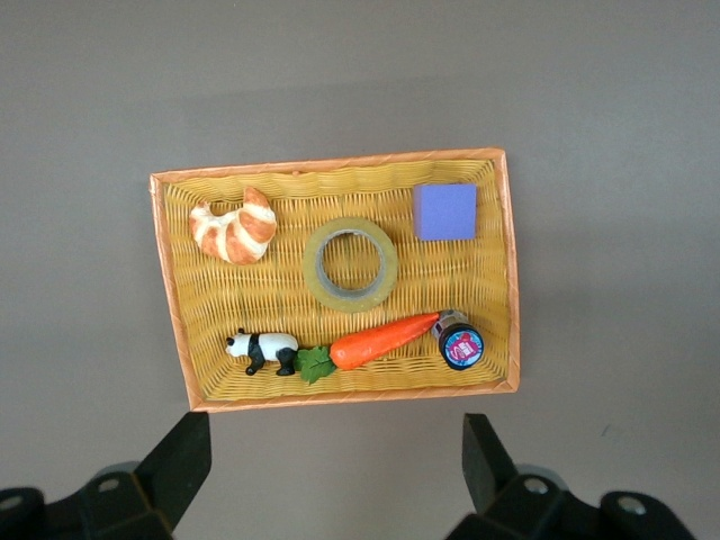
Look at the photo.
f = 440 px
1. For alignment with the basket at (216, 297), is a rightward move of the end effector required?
no
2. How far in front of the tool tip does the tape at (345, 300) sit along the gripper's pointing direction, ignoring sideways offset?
~347 mm
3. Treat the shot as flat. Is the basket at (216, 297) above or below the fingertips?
above
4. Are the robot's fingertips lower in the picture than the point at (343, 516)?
no
